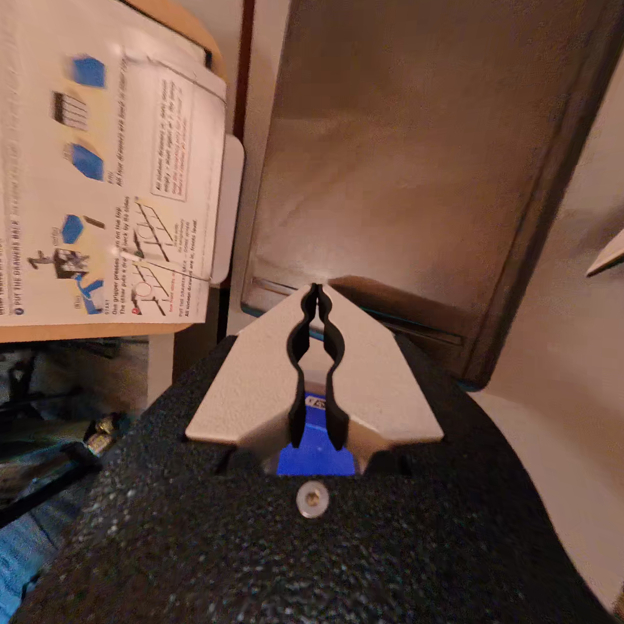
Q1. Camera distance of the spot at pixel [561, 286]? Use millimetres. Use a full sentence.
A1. In this image, the depth of the spot at pixel [561, 286] is roughly 292 millimetres.

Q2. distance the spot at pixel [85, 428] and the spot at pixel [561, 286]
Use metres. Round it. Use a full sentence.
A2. The segment joining the spot at pixel [85, 428] and the spot at pixel [561, 286] has a length of 2.17 metres.

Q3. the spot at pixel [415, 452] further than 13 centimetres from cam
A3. no

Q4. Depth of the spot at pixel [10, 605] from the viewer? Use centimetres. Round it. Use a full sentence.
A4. Measured from the camera, the spot at pixel [10, 605] is 276 centimetres away.

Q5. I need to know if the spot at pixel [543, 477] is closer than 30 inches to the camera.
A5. yes

